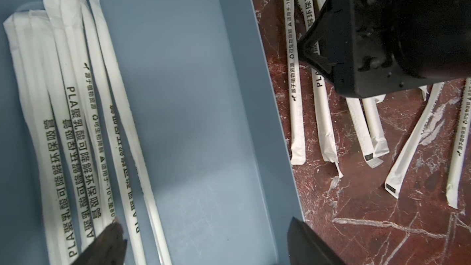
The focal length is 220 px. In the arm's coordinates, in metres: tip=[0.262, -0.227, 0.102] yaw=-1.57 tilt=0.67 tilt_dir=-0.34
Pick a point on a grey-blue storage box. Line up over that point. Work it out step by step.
Grey-blue storage box: at (177, 4)
Spot straight below the gripper: (178, 190)
Error right in the picture ≈ -0.004 m
Error up in the picture ≈ 0.147 m
Picture right, in the arm's axes = (cos(yaw), sin(yaw)) = (cos(-1.57), sin(-1.57)) = (0.001, -1.000)
Picture up, in the arm's axes = (-sin(yaw), cos(yaw)) = (1.000, 0.001)
Move = error right × picture right + error up × picture up = -0.004 × (0.001, -1.000) + 0.147 × (1.000, 0.001) = (0.147, 0.004) m
Target = tip + move = (0.262, -0.227) + (0.147, 0.004) = (0.409, -0.223) m
Distance to move = √(0.147² + 0.004²) = 0.147 m
Lined up already (within 0.02 m)? 0.147 ≥ 0.02, so no
